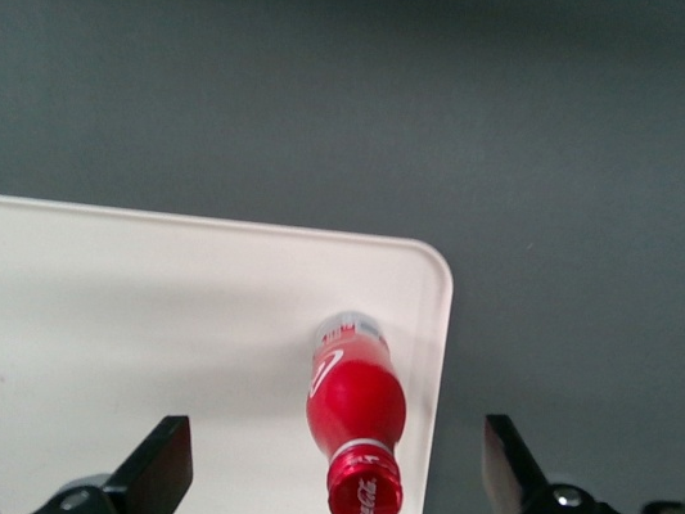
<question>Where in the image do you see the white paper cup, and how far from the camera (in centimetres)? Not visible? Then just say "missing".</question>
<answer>missing</answer>
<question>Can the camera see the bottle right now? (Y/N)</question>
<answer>Y</answer>
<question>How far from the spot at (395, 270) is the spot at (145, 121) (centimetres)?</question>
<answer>about 19.4 cm</answer>
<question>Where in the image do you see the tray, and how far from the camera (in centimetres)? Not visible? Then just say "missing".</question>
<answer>(139, 330), 34.4 cm</answer>
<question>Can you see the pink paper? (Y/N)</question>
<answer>N</answer>
